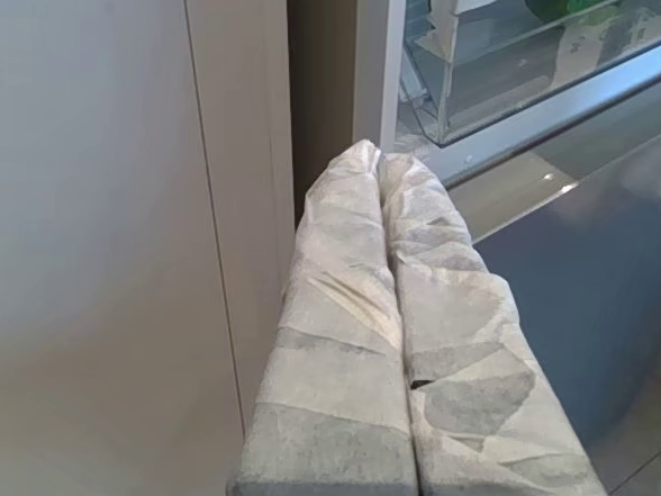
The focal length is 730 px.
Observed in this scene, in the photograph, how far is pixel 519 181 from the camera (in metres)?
0.660

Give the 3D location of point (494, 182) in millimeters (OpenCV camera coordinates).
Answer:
(142, -58, 656)

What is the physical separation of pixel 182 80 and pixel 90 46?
6.5 cm

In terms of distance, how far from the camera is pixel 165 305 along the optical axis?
0.560 m

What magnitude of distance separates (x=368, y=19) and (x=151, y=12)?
0.484ft

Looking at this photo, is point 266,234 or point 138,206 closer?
point 138,206

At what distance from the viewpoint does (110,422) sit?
607mm

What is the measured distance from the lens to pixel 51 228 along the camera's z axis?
17.90 inches

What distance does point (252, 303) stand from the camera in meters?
0.626

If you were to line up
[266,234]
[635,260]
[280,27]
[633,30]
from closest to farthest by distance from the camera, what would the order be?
[280,27] → [266,234] → [633,30] → [635,260]

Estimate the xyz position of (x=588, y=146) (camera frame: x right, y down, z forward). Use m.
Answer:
(0.240, -0.095, 0.696)

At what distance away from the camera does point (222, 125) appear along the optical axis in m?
0.487

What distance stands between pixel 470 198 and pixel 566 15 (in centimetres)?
17.3

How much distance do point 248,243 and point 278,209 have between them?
0.115 ft

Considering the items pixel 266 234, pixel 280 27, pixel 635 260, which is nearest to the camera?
pixel 280 27

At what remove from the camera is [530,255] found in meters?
0.684

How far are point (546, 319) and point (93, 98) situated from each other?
1.857 feet

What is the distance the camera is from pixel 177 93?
0.450m

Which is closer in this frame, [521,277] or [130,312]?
[130,312]

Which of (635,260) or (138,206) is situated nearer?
(138,206)

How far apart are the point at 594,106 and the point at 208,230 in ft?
1.345

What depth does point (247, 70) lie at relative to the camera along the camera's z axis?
473mm

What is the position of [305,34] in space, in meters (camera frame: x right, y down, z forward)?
(-0.019, -0.149, 0.510)
